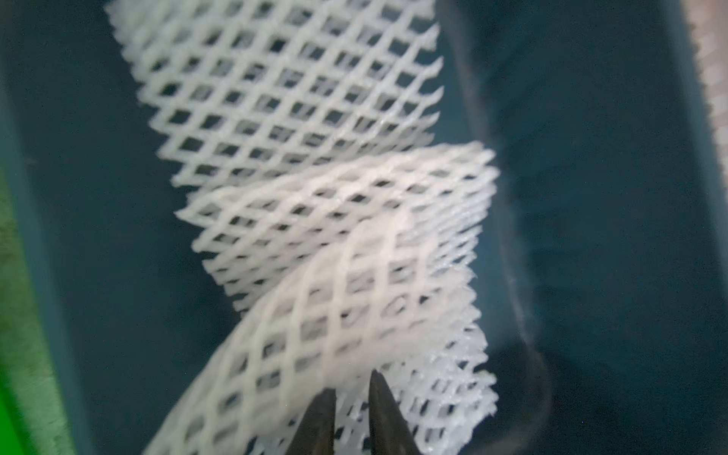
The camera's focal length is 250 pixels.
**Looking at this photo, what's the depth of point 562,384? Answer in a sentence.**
Point 562,384 appears at a camera distance of 115 mm.

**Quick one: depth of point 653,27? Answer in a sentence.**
Point 653,27 appears at a camera distance of 63 mm.

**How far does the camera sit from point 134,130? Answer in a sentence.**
Seen from the camera, point 134,130 lies at a depth of 81 mm.

